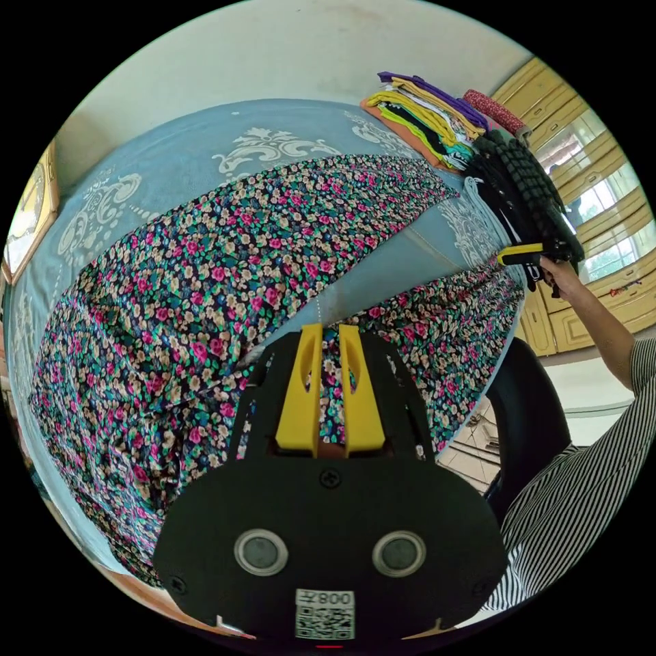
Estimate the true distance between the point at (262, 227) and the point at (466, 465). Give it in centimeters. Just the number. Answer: 185.3
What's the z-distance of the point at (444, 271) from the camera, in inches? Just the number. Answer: 13.6
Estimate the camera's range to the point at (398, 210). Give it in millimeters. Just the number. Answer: 341
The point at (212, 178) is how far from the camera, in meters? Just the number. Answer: 0.249
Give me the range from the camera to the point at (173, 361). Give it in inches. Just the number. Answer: 7.2
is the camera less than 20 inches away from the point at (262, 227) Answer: Yes
